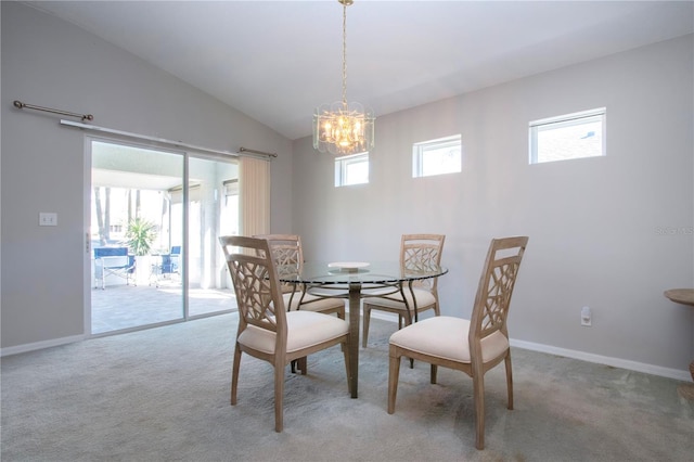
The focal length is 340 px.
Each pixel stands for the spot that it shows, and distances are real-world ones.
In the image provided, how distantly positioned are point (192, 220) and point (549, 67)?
4019mm

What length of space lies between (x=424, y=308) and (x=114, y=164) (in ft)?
11.3

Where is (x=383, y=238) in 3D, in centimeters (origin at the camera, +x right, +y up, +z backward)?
(43, -8, -402)

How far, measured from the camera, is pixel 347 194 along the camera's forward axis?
442 centimetres

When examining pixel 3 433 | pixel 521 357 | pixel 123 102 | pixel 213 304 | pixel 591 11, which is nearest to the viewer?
pixel 3 433

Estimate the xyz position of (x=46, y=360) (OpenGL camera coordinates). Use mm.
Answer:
(-2411, -1038, -2719)

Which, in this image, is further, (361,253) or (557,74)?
(361,253)

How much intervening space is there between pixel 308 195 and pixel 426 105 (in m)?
2.08

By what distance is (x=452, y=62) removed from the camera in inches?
116

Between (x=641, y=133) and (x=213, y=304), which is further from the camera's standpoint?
(x=213, y=304)

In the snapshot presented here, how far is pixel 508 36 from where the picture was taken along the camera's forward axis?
2.57 m

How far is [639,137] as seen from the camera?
2484mm

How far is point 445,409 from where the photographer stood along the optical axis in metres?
1.95

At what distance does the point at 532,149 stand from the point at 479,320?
210 centimetres

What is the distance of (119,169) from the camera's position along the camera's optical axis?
11.9 feet

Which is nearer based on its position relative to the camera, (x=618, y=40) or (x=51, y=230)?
(x=618, y=40)

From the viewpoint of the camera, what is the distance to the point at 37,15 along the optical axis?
2.99 m

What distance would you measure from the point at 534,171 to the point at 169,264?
13.1 feet

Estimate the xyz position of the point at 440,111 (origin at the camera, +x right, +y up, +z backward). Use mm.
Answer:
(974, 1244, -3521)

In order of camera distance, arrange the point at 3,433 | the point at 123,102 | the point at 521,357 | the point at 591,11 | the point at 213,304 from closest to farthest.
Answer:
the point at 3,433, the point at 591,11, the point at 521,357, the point at 123,102, the point at 213,304

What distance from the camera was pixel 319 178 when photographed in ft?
15.7

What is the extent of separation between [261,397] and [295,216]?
10.7 ft

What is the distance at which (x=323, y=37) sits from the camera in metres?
2.93
